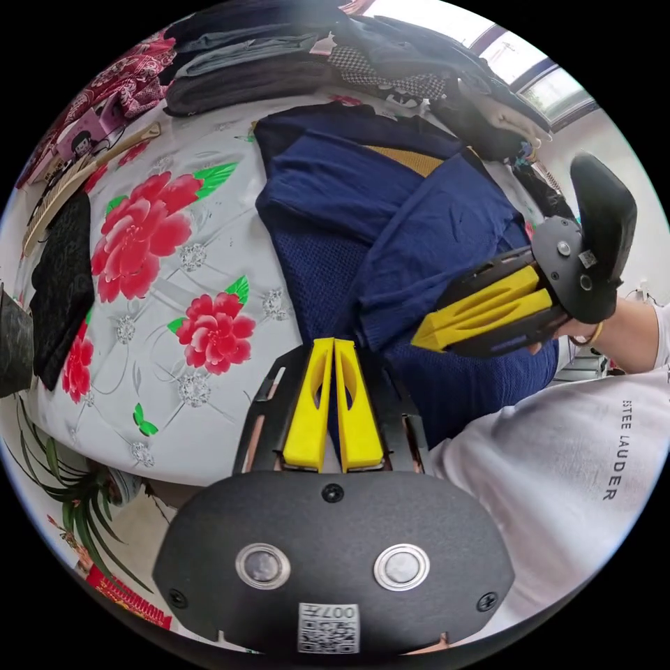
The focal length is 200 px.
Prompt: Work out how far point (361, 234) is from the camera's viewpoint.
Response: 17.6 centimeters

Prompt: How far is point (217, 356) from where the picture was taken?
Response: 14.7 centimeters

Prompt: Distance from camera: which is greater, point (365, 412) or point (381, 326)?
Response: point (381, 326)

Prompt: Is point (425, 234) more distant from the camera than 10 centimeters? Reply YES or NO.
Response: YES

